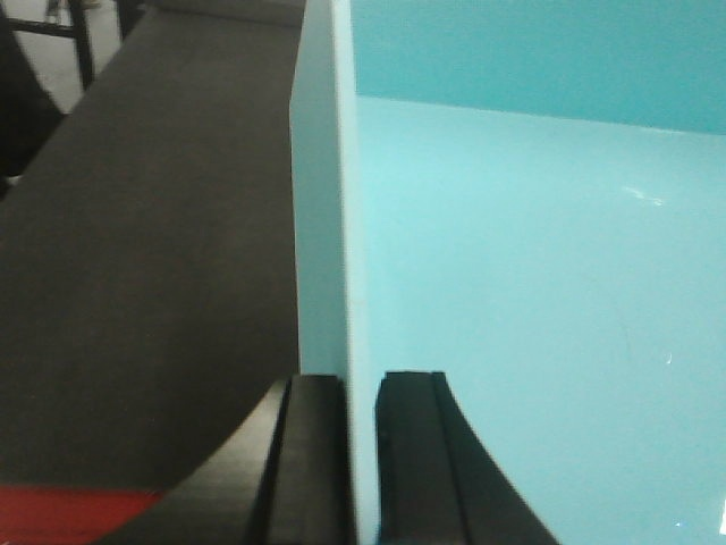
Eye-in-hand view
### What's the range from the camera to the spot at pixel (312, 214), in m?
0.185

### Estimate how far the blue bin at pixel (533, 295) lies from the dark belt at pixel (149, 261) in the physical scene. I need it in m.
0.446

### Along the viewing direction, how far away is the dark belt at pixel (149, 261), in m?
0.581

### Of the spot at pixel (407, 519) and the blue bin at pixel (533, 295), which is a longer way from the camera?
blue bin at pixel (533, 295)

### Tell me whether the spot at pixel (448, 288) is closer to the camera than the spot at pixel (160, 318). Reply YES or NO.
YES

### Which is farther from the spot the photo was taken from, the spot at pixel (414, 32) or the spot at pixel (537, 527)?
spot at pixel (414, 32)

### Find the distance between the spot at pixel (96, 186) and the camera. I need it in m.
0.660

